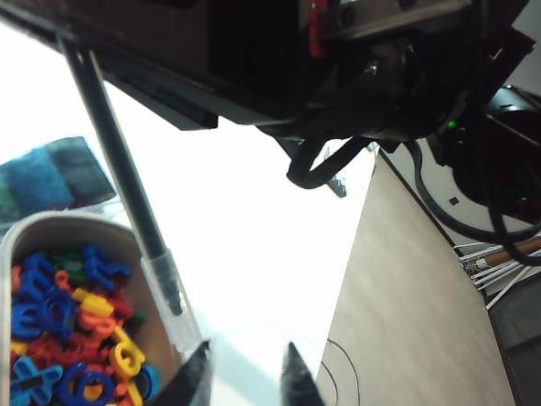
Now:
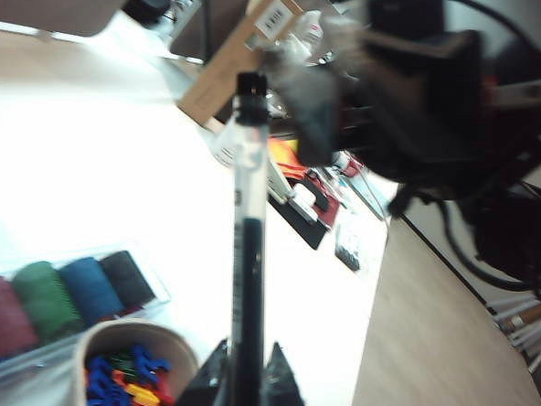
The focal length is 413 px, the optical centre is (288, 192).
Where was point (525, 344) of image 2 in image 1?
[485, 284]
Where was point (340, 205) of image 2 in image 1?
hidden
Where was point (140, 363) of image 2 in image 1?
[91, 265]
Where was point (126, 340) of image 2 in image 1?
[75, 238]
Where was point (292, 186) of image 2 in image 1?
hidden
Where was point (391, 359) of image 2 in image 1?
[360, 290]
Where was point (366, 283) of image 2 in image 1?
[351, 210]
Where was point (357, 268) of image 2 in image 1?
[344, 194]
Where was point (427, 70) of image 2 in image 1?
moved
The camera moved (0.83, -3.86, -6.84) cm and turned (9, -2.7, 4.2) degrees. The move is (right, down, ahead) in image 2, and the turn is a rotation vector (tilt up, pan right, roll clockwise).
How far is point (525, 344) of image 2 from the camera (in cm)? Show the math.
In image 1: (485, 284)
Lens distortion: small
Corrected for the turn = (485, 284) rotated by (-9, 2.7, -4.2) degrees = (529, 342)
Disparity in x = 529 - 525 = 4 px, too small to triangulate
Depth ≈ 406.8 cm
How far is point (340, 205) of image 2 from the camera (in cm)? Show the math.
In image 1: hidden, so can't triangulate
Depth ≈ 110.3 cm
